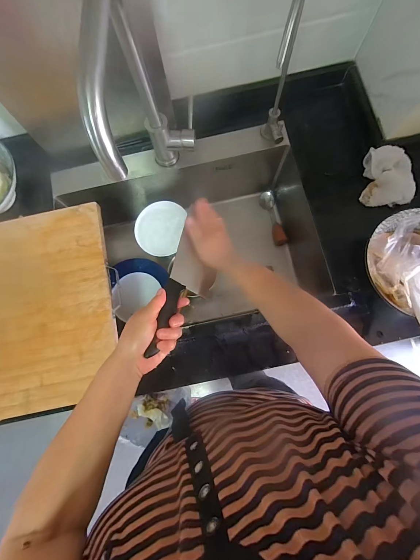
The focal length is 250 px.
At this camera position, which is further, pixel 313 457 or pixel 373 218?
pixel 373 218

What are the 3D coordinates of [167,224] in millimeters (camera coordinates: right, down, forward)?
(-112, -146, 662)

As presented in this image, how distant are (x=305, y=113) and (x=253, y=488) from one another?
2.206 feet

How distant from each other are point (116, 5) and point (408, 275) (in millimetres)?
531

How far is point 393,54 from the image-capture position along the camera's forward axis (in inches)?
17.51

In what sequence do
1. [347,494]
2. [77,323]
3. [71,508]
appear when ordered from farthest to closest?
[77,323]
[71,508]
[347,494]

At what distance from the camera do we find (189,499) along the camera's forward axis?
21.5cm

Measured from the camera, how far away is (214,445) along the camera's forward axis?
0.842 feet

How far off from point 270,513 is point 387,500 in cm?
7.5

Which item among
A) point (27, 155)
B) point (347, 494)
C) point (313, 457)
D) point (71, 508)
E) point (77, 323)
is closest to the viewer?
point (347, 494)

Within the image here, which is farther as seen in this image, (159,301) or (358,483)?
(159,301)

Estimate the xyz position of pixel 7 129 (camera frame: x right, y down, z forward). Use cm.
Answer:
(-41.7, -31.0, 52.1)

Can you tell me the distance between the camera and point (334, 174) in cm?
55.4

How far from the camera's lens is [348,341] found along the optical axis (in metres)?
0.303

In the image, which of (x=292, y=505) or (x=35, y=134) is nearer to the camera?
(x=292, y=505)

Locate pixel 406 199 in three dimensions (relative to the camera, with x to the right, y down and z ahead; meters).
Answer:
(0.390, -0.160, 0.502)

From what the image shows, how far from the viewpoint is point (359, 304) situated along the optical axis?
503 mm

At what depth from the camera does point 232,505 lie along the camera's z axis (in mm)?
192

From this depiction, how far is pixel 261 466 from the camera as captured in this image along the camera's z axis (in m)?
0.209

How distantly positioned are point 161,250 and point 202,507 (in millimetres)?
519

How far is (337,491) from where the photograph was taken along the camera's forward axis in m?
0.168

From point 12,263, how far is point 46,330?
0.498ft

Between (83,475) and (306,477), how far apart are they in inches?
9.16
